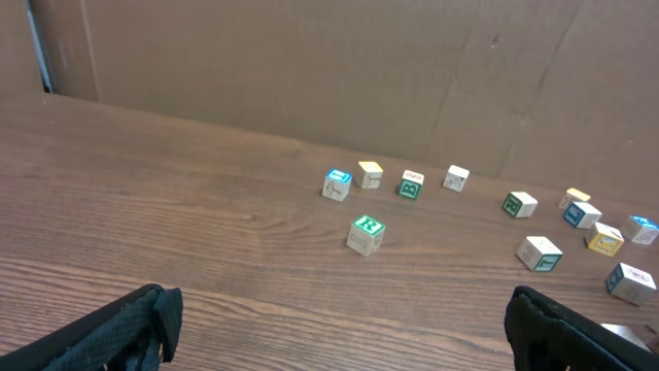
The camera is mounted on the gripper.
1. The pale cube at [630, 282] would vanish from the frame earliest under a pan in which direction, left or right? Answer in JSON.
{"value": "left"}
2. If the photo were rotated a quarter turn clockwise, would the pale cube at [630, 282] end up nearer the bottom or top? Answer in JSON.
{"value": "bottom"}
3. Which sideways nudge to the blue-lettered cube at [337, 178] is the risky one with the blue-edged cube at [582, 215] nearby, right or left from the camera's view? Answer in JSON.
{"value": "right"}
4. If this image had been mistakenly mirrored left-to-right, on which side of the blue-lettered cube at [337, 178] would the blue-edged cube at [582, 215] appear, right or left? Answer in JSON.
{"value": "left"}
